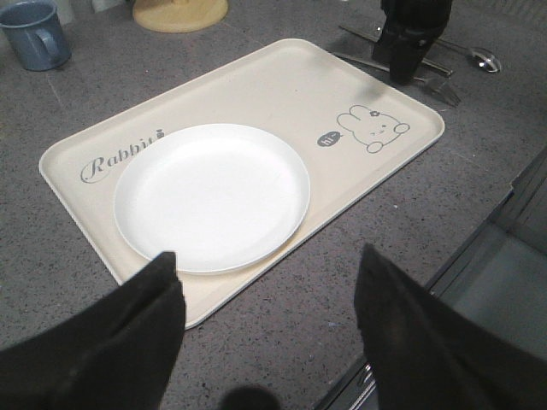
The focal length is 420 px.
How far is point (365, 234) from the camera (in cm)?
38.1
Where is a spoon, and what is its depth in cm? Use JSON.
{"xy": [483, 57], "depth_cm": 55.9}
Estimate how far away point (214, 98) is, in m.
0.52
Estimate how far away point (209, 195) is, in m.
0.41
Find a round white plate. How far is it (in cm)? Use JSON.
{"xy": [215, 194], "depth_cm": 41.1}
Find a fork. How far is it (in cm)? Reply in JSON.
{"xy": [438, 85], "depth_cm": 52.6}
